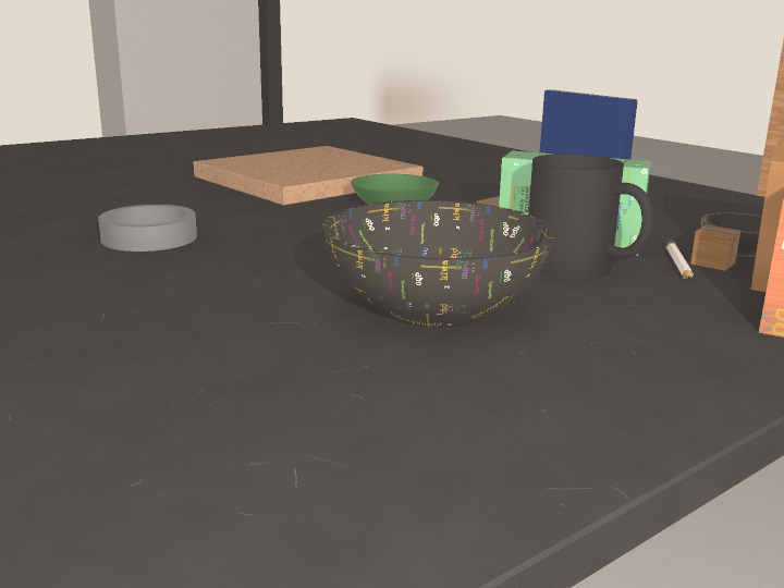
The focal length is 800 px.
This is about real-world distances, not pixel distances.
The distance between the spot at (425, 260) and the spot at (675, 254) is 33 cm.
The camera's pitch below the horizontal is 20°.
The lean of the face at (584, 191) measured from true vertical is 0°.
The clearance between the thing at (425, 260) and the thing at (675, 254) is 16 cm.
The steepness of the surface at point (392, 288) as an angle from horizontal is 61°.
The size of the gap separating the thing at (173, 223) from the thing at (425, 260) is 20 cm.
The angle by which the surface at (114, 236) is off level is 90°.
